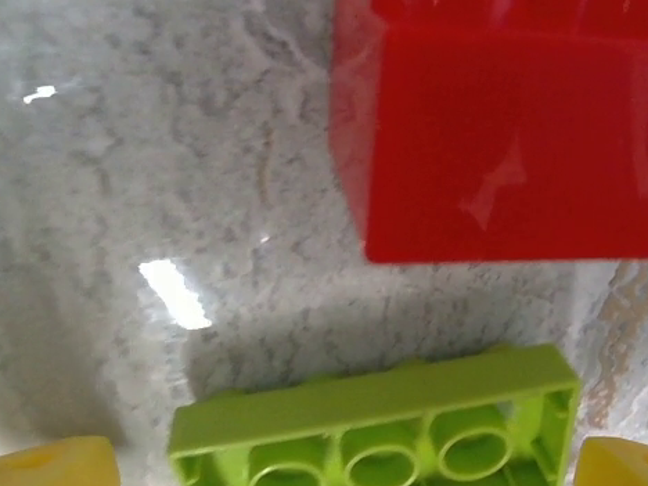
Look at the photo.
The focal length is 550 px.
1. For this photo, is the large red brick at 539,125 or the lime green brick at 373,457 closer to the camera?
The large red brick.
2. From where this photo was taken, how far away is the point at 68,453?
8.2 cm.
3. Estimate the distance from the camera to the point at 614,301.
9.2 cm.
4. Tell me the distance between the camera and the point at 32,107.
6.7 cm.
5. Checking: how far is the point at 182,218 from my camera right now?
7.6 cm.
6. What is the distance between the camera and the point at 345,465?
8.7 cm.
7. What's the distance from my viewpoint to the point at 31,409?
9.1 cm.
